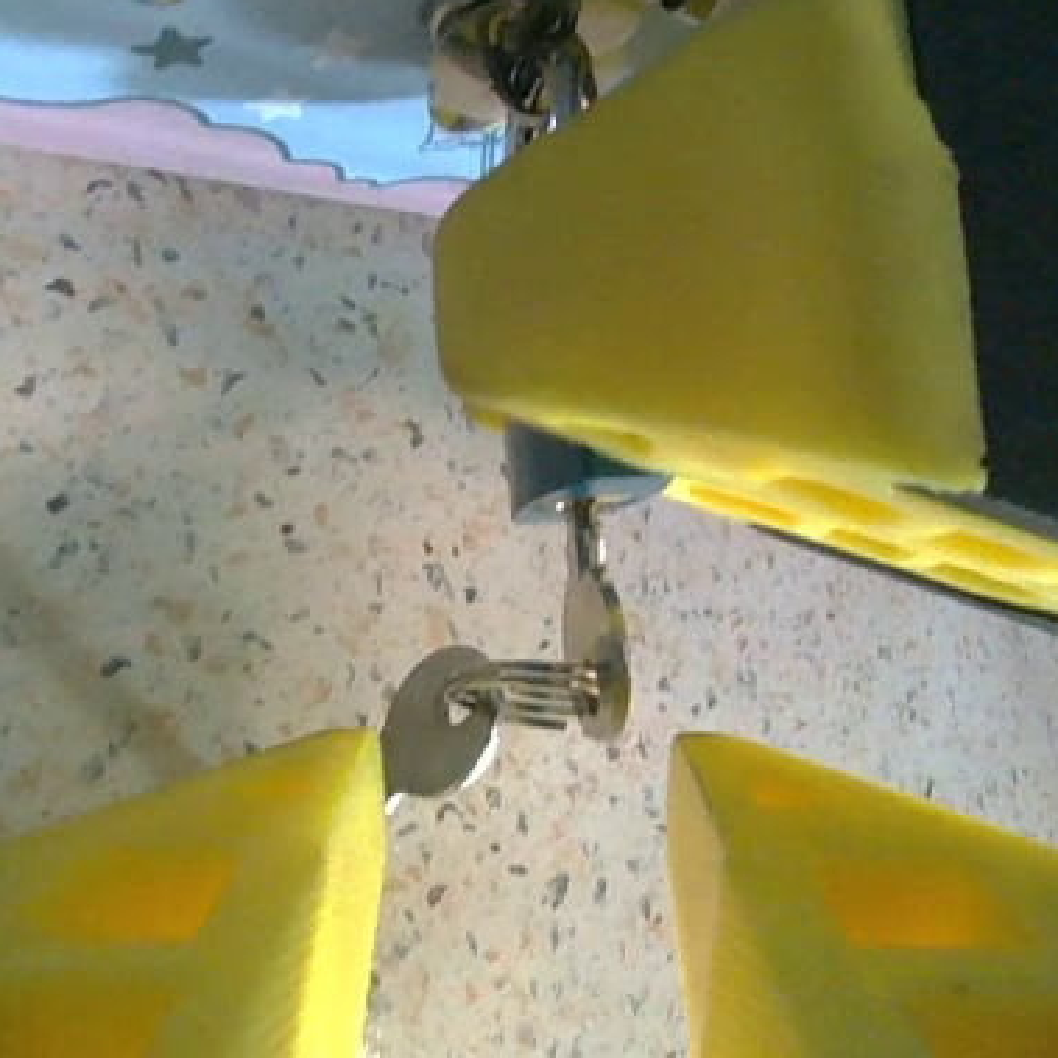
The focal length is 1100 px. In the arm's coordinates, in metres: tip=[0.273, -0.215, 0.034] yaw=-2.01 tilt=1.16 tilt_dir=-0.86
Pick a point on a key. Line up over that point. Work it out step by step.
Key: at (420, 713)
Where the gripper would land: (524, 796)
Offset right in the picture ≈ 0.004 m
Offset up in the picture ≈ 0.012 m
Picture right, in the arm's axes = (cos(yaw), sin(yaw)) = (cos(-2.01), sin(-2.01)) = (-0.425, -0.905)
Picture up, in the arm's axes = (-sin(yaw), cos(yaw)) = (0.905, -0.425)
Move = offset right * picture right + offset up * picture up = 0.004 * (-0.425, -0.905) + 0.012 * (0.905, -0.425) = (0.009, -0.009) m
Target = tip + move = (0.273, -0.215) + (0.009, -0.009) = (0.282, -0.224) m
Length of the move = sqrt(0.009^2 + (-0.009)^2) = 0.013 m
Lined up to begin with (within 0.02 m)? 0.013 < 0.02, so yes
